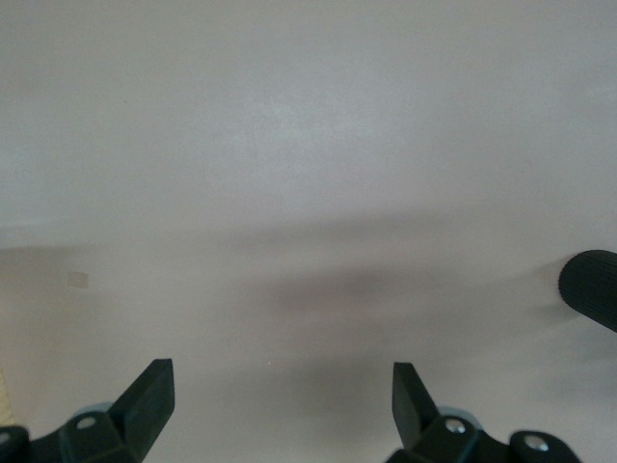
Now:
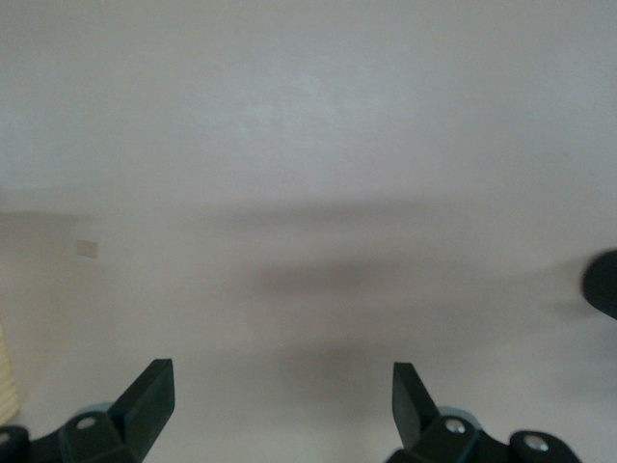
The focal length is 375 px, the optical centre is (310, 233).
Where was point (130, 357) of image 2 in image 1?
[124, 383]
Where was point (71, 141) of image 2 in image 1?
[60, 178]
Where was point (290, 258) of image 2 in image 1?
[274, 277]
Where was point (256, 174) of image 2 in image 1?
[236, 199]
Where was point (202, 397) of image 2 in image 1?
[197, 420]
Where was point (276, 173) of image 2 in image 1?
[254, 197]
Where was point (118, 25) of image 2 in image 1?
[99, 69]
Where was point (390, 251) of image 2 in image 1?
[370, 265]
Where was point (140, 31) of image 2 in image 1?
[119, 72]
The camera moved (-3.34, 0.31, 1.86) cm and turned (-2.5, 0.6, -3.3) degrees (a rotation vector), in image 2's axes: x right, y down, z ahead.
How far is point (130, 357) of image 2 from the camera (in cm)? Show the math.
In image 1: (124, 383)
Lens distortion: small
Without the rotation = (124, 383) rotated by (2.5, -0.6, 3.3) degrees = (114, 354)
Parallax in x = 114 − 130 = -16 px
Pixels from centre = 114 − 310 = -196 px
Depth = (focal length × move right − pixels from centre × move ahead) ÷ parallax = (375 × (-3.34) − (-196) × 1.86) ÷ (-16) = (-1252.5 − (-364.56)) ÷ (-16) = -887.94 ÷ (-16) = 55.5 cm
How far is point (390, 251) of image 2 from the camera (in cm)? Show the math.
In image 1: (370, 265)
Lens distortion: small
Without the rotation = (370, 265) rotated by (2.5, -0.6, 3.3) degrees = (364, 252)
Parallax in x = 364 − 390 = -26 px
Pixels from centre = 364 − 310 = 54 px
Depth = (focal length × move right − pixels from centre × move ahead) ÷ parallax = (375 × (-3.34) − 54 × 1.86) ÷ (-26) = (-1252.5 − 100.44) ÷ (-26) = -1352.94 ÷ (-26) = 52.0 cm
